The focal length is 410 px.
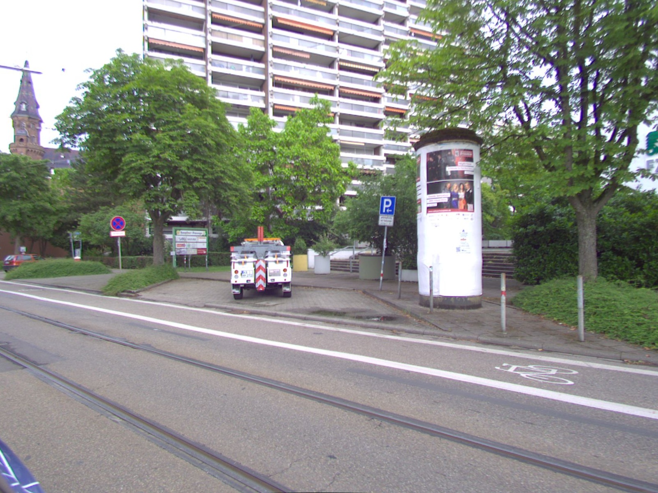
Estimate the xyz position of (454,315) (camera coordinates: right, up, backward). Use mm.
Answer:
(2694, -1442, -8855)

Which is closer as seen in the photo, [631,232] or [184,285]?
[631,232]

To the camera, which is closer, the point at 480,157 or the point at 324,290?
the point at 480,157

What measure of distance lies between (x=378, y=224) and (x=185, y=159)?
29.2ft

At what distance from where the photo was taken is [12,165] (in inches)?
1388

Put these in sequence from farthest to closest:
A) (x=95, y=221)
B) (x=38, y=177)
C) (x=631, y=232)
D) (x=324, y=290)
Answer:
(x=38, y=177) > (x=95, y=221) > (x=324, y=290) > (x=631, y=232)

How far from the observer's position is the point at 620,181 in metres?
8.74

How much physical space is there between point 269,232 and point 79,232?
16487 mm

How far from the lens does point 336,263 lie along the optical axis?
2757 cm

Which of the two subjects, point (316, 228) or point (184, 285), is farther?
point (316, 228)

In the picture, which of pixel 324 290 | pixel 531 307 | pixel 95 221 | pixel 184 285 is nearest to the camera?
pixel 531 307

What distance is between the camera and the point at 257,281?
12.1 m

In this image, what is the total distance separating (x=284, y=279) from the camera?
12352 millimetres

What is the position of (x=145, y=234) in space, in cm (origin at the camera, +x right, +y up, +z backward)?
(-1713, 104, -3794)

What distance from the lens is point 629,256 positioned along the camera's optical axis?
11.8 m

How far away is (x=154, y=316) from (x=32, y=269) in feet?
70.1

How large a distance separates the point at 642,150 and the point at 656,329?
3.74 meters

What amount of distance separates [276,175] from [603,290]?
29.0 metres

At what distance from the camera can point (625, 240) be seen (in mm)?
11816

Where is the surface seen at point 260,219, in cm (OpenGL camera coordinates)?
(-501, 193, -2967)

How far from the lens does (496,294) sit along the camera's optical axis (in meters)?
12.6

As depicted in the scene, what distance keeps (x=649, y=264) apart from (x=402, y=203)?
299 inches

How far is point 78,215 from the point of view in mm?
39930
